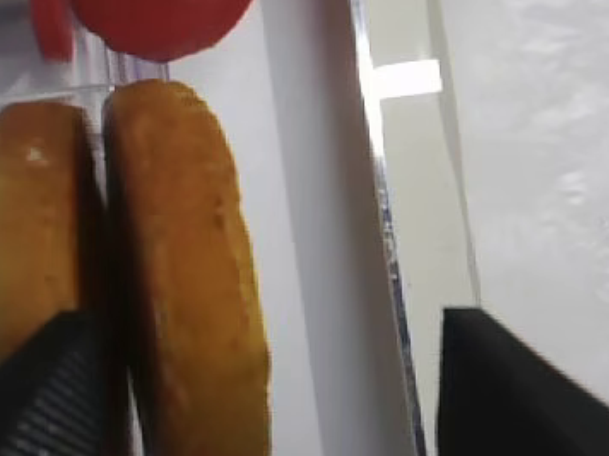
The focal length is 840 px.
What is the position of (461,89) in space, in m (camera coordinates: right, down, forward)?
(0.049, -0.043, 0.262)

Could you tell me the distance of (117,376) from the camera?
14.6 centimetres

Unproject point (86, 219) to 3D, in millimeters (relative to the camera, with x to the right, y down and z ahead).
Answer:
(-40, -2, 154)

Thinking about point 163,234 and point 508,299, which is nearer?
point 163,234

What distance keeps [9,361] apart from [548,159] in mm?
205

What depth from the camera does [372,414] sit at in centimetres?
25.7

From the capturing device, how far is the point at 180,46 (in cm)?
20.1

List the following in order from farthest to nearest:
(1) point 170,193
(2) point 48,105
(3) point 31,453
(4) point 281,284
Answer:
(4) point 281,284 → (2) point 48,105 → (1) point 170,193 → (3) point 31,453

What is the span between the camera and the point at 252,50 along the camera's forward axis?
0.827 feet

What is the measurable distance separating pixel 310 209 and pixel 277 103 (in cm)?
3.4

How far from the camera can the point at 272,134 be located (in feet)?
0.829

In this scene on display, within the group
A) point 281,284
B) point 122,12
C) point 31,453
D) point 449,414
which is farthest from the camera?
point 281,284

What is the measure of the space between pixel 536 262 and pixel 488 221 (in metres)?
0.020

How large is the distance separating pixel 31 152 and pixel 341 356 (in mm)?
132

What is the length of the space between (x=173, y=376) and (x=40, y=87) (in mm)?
140

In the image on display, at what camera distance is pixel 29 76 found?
238 millimetres

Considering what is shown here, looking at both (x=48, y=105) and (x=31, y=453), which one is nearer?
(x=31, y=453)

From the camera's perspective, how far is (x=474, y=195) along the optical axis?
0.262 meters

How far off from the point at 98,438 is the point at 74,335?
0.65 inches

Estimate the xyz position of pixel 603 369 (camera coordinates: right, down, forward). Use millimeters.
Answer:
(92, 44, 270)

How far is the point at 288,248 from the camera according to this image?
25.3cm

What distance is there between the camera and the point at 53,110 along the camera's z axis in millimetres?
161

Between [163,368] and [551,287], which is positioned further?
[551,287]
